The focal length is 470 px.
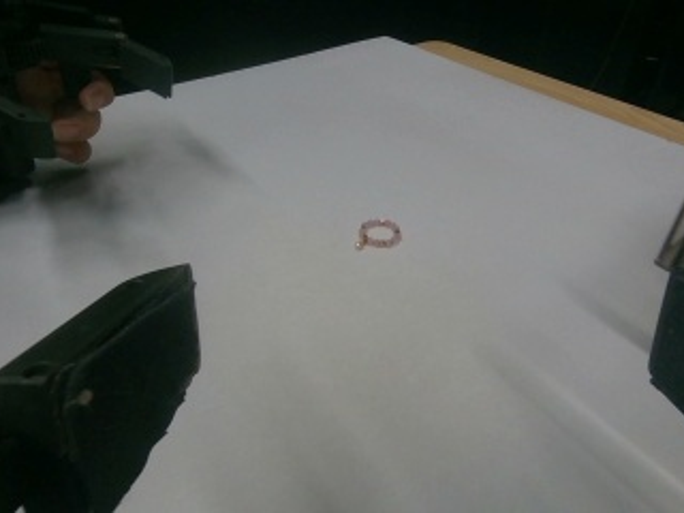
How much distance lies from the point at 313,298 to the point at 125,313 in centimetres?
19.8

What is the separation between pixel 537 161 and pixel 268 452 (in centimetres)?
29.9

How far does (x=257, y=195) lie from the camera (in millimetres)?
344

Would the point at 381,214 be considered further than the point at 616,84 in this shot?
No

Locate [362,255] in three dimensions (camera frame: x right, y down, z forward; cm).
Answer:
(1.3, -0.1, 28.7)

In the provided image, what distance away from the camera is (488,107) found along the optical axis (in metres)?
0.446

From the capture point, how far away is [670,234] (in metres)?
0.159

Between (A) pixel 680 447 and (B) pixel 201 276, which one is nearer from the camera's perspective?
(A) pixel 680 447

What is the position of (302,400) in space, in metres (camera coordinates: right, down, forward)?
(-0.017, 0.065, 0.211)

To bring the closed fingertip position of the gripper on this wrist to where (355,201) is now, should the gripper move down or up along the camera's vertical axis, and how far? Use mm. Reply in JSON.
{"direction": "up", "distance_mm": 45}

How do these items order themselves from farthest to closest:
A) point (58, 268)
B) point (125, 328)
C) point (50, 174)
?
point (50, 174) → point (58, 268) → point (125, 328)

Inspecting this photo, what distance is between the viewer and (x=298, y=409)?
20.8 cm

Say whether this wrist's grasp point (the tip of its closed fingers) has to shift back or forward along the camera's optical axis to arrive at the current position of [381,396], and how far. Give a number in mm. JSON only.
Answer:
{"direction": "forward", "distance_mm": 99}

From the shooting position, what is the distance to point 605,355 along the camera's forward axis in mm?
218

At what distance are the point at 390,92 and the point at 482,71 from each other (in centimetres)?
12.3

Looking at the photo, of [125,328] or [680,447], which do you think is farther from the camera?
[680,447]

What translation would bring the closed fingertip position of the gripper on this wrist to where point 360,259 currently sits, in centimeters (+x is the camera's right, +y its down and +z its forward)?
(-0.5, -0.4, 17.2)

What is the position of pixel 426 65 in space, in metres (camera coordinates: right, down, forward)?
(0.101, -0.227, 0.544)

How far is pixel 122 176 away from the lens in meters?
0.374

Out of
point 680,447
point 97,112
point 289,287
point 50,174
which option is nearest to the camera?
point 680,447

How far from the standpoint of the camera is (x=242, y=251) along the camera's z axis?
0.295 m

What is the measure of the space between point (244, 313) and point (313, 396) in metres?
0.066

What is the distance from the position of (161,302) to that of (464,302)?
8.07 inches

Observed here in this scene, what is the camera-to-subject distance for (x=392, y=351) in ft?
0.752

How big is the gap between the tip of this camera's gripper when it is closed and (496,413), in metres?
0.119

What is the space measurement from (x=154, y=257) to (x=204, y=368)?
0.099 metres

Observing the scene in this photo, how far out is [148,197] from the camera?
34.8 centimetres
